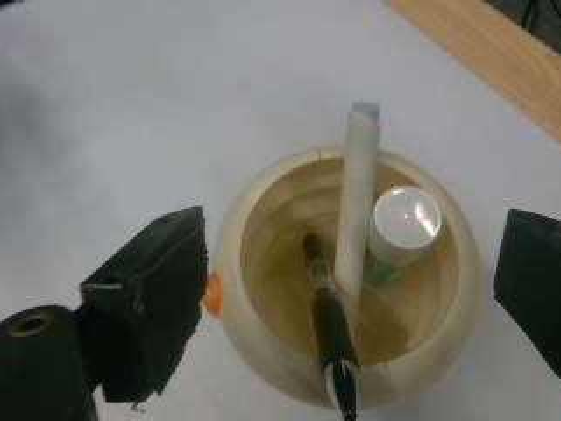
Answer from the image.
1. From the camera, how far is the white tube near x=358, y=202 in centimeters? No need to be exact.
14
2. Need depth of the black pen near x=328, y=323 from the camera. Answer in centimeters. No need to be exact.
12
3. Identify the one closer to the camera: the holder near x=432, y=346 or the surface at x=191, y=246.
surface at x=191, y=246
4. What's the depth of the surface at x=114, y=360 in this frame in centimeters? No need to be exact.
7
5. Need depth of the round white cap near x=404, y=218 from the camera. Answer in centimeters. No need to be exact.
14
